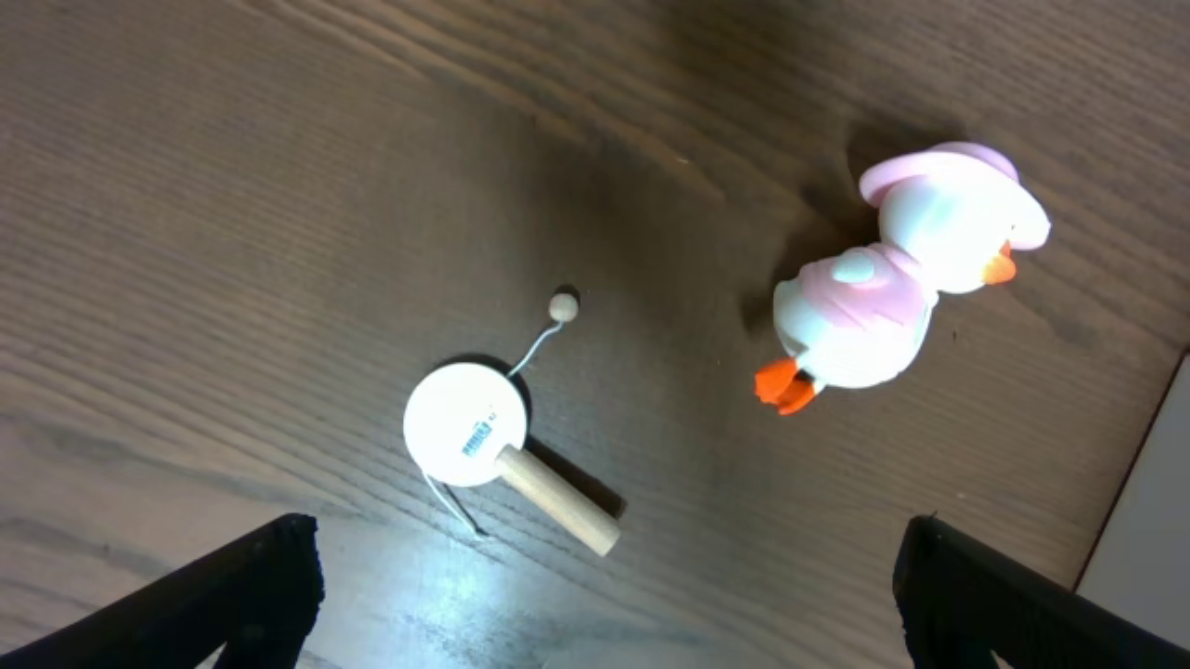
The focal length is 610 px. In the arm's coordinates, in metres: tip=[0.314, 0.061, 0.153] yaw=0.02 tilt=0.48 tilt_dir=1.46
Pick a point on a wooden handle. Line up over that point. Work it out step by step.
Wooden handle: at (530, 476)
Where the gripper would land: (570, 421)
Error right in the image ≈ -0.016 m
Error up in the image ≈ -0.021 m
Image right, in the arm's axes = (cos(yaw), sin(yaw)) = (cos(0.02), sin(0.02)) = (1.000, 0.020)
Image up, in the arm's axes = (-sin(yaw), cos(yaw)) = (-0.020, 1.000)
Move = error right · image right + error up · image up = -0.016 · (1.000, 0.020) + (-0.021) · (-0.020, 1.000) = (-0.016, -0.021) m
New position = tip + move = (0.314, 0.061) + (-0.016, -0.021) = (0.298, 0.040) m
Length of the move = √((-0.016)² + (-0.021)²) = 0.026 m
Already lined up (within 0.02 m)? 0.026 ≥ 0.02, so no
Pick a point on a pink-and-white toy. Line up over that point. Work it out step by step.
Pink-and-white toy: at (960, 212)
Where the gripper would land: (570, 421)
Error right in the image ≈ 0.136 m
Error up in the image ≈ 0.081 m
Image right, in the arm's axes = (cos(yaw), sin(yaw)) = (cos(0.02), sin(0.02)) = (1.000, 0.020)
Image up, in the arm's axes = (-sin(yaw), cos(yaw)) = (-0.020, 1.000)
Move = error right · image right + error up · image up = 0.136 · (1.000, 0.020) + 0.081 · (-0.020, 1.000) = (0.134, 0.084) m
New position = tip + move = (0.314, 0.061) + (0.134, 0.084) = (0.448, 0.145) m
Length of the move = √(0.134² + 0.084²) = 0.158 m
Already lined up (within 0.02 m)? 0.158 ≥ 0.02, so no
